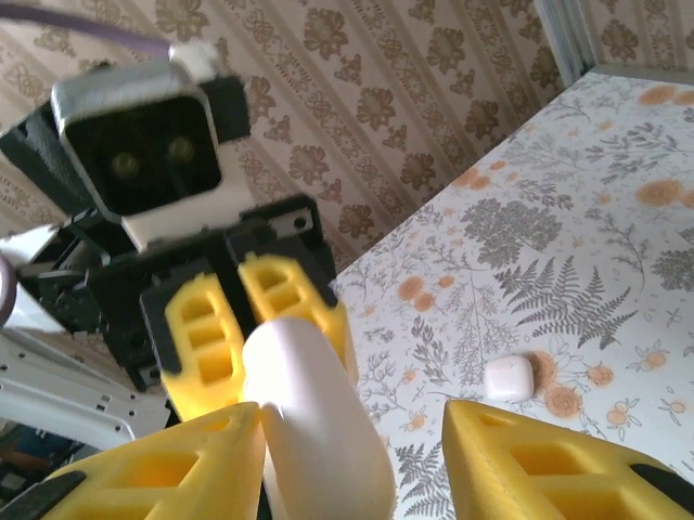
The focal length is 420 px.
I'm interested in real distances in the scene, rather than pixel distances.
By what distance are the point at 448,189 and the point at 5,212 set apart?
26.31 inches

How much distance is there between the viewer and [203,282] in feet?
0.48

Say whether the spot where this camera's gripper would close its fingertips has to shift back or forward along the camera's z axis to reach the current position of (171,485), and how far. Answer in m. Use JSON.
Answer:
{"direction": "back", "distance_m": 0.021}

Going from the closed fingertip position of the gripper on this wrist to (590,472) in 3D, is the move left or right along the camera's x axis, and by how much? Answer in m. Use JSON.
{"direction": "right", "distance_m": 0.035}

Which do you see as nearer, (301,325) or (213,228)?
(301,325)

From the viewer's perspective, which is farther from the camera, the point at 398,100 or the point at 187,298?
the point at 398,100

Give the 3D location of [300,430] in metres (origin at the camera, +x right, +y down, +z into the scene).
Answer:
(-0.011, 0.037, 0.090)

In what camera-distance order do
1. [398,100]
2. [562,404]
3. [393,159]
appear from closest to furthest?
[562,404] → [398,100] → [393,159]

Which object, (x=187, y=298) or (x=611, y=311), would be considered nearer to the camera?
(x=187, y=298)

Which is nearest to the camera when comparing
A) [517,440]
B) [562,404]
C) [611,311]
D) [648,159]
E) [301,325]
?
[517,440]

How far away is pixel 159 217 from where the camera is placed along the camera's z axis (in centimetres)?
15.9

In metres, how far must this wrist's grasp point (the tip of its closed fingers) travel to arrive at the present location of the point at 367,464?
0.009

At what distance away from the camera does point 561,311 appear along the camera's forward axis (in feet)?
1.41

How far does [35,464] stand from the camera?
0.91m

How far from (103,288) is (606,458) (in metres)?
0.16

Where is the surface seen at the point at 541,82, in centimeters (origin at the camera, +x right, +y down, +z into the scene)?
(33.5, -30.9, 73.4)

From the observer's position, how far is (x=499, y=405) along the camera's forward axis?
0.41 metres

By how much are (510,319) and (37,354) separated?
1.575 ft

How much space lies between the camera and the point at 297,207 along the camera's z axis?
190mm

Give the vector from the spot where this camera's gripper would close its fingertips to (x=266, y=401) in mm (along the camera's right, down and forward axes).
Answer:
(-21, -3, 5)

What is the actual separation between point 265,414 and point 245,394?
0.052ft

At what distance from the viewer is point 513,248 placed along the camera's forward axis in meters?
0.52

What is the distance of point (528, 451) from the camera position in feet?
0.23

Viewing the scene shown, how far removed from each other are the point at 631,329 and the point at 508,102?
0.49 m

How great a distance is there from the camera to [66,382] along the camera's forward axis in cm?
40.5

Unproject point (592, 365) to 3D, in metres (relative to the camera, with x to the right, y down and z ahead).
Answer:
(0.218, 0.095, 0.377)

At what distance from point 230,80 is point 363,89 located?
0.56 meters
